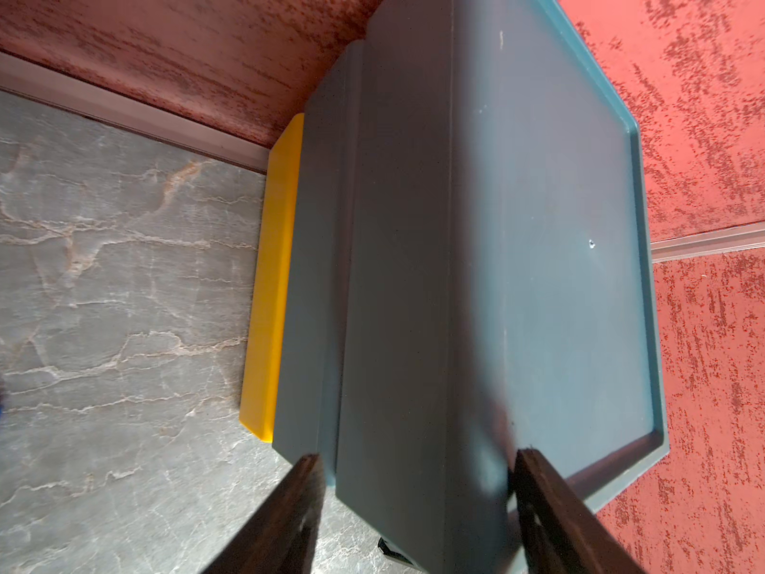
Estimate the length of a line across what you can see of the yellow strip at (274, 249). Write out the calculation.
Physical size ~ 19.7 cm
Edge pixels: (255, 434), (288, 125)
Apparent size = sqrt((288 - 255)**2 + (434 - 125)**2) = 311 px
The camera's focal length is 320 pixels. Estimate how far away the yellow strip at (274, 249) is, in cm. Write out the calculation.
Depth = focal length * physical size / apparent size = 320 * 19.7 / 311 = 20.3 cm
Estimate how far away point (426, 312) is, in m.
0.098
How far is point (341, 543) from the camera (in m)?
0.284
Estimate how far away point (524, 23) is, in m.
0.126
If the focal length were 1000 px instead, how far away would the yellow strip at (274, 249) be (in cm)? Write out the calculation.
Depth = focal length * physical size / apparent size = 1000 * 19.7 / 311 = 63.3 cm
